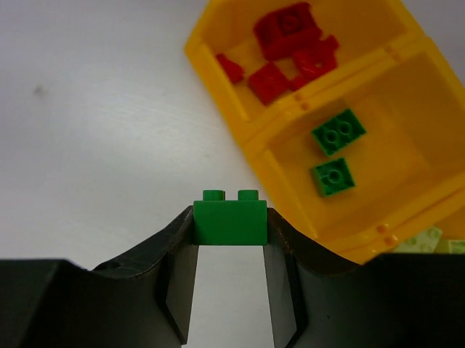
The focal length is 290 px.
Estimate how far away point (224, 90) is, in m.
0.267
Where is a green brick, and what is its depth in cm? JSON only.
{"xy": [333, 179], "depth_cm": 27.5}
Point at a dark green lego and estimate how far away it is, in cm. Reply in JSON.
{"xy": [225, 222], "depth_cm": 12.5}
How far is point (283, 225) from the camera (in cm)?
11.3
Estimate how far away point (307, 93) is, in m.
0.228
